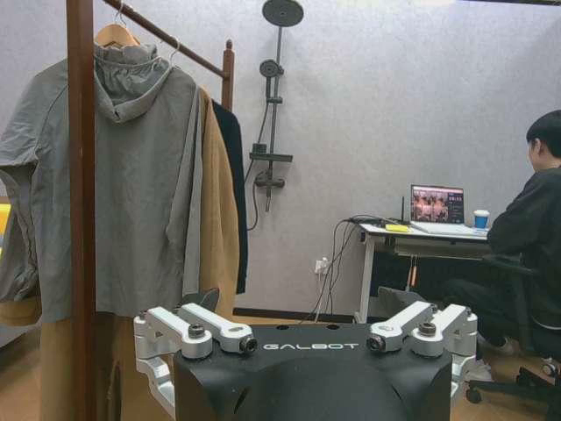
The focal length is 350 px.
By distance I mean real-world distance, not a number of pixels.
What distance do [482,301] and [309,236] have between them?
111.8 cm

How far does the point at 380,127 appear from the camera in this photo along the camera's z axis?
2292mm

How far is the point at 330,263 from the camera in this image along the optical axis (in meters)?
2.396

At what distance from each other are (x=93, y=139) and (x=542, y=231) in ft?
5.084

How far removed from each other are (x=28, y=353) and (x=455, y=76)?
3005mm

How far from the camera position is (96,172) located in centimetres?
83.0

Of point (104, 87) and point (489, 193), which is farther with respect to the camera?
point (489, 193)

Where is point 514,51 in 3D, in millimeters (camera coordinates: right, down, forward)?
(1509, -1066, 2224)

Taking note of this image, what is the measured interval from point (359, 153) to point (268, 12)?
1015 mm

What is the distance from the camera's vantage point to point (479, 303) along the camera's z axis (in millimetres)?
1582

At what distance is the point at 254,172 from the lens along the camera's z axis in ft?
7.622

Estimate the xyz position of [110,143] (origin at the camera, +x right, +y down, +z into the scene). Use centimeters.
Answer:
(-40.2, -16.9, 80.7)

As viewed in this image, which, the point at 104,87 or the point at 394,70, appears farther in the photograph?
the point at 394,70

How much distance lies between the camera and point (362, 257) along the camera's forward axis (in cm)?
238.4

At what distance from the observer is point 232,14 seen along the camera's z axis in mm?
2217

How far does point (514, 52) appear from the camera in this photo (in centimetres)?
222.5

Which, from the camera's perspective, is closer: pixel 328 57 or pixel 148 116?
pixel 148 116

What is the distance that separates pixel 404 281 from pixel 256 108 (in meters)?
1.459

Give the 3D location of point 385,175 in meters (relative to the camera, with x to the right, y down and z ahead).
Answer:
(0.697, -0.266, 2.330)

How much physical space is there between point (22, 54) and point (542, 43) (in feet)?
11.133

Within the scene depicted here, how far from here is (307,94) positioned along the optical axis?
7.455 feet
